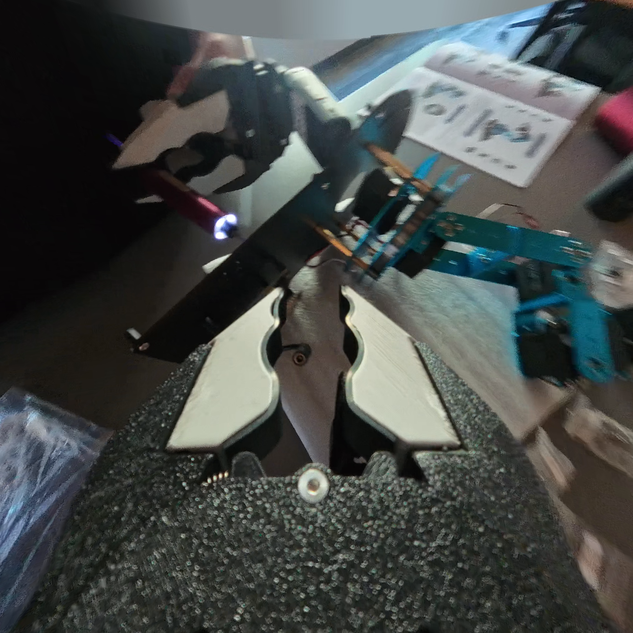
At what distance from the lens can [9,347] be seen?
260 mm

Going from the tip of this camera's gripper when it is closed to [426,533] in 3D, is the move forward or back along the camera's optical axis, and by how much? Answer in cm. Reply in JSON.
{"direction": "back", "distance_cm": 10.7}

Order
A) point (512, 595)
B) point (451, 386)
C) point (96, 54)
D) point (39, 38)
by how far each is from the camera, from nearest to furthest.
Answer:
point (512, 595) → point (451, 386) → point (39, 38) → point (96, 54)

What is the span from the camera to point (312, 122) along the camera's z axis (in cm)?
22.6

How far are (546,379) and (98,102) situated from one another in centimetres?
45.7

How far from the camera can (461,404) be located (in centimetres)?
7.2

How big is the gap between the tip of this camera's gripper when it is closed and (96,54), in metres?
0.265

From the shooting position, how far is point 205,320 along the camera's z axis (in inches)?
6.67

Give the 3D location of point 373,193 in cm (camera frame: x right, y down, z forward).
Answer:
(4.6, -10.0, 21.6)

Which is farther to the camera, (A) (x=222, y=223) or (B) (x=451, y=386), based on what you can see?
(A) (x=222, y=223)

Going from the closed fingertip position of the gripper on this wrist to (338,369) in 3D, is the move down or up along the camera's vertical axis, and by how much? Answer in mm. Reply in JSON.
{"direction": "down", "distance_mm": 65}

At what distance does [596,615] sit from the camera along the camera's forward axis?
4.0 cm

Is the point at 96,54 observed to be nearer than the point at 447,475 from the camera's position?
No

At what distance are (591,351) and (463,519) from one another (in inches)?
9.28

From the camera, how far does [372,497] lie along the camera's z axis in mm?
50

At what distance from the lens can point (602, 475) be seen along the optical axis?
21.7 centimetres

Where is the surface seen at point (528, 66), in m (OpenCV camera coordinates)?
(0.406, -0.477, 0.507)

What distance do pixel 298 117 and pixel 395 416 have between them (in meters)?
0.282

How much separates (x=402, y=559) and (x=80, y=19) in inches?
13.88

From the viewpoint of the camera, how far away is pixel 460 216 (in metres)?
0.216

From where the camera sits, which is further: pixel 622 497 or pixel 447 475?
pixel 622 497

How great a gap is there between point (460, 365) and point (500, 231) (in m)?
0.123

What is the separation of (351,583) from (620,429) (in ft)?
1.080

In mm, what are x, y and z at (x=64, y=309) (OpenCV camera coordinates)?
(-266, -8, 280)

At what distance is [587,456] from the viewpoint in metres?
0.223

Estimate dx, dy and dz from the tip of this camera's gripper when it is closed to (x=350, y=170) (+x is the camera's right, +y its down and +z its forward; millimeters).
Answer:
(27, -96, 50)

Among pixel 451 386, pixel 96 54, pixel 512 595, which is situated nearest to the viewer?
pixel 512 595
